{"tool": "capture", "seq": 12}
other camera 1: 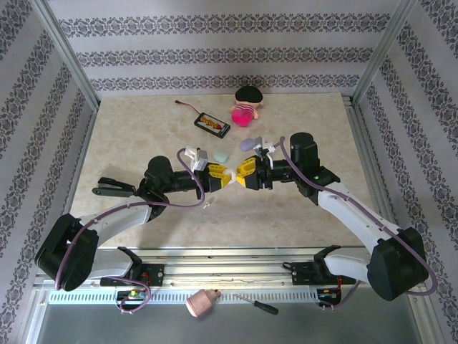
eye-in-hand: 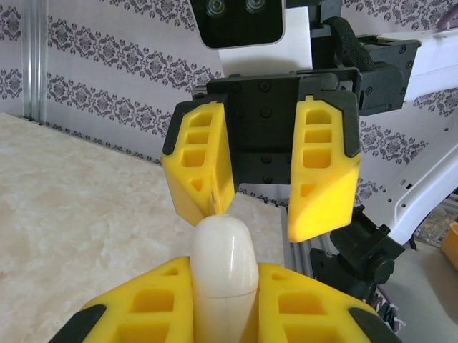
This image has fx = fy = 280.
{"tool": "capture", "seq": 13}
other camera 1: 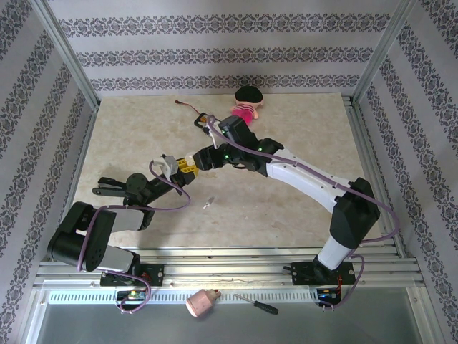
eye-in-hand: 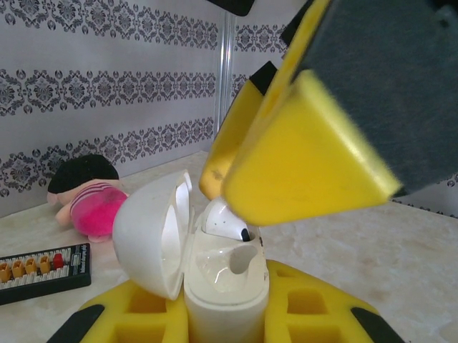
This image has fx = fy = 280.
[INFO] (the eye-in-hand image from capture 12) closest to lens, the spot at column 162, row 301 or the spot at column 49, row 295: The spot at column 162, row 301
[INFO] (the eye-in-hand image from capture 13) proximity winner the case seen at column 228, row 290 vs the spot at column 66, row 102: The case seen at column 228, row 290
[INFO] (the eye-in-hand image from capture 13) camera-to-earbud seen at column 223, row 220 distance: 8.2 cm
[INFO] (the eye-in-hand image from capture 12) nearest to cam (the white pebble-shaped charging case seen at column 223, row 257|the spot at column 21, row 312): The white pebble-shaped charging case seen at column 223, row 257
